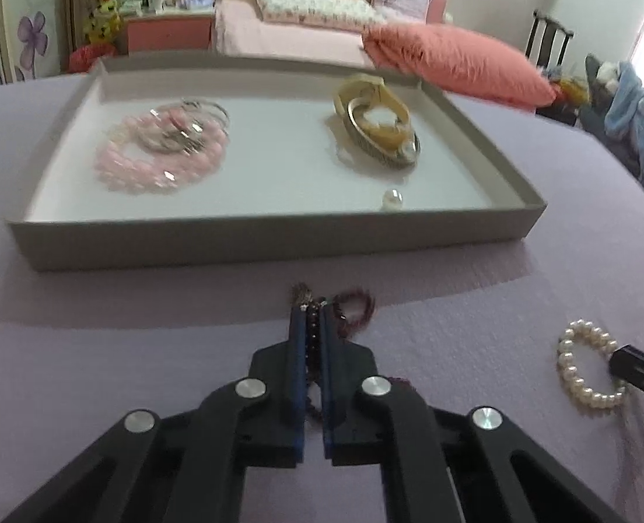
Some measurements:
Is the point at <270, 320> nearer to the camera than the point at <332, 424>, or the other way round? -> The point at <332, 424>
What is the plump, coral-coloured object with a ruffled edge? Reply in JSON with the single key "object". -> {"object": "pillow"}
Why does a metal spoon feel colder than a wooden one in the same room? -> Metal conducts heat away from your hand faster than wood does.
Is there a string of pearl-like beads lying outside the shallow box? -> Yes, a loop of pearl-like beads is lying on the cloth to the right.
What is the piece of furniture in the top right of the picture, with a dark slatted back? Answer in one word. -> Chair
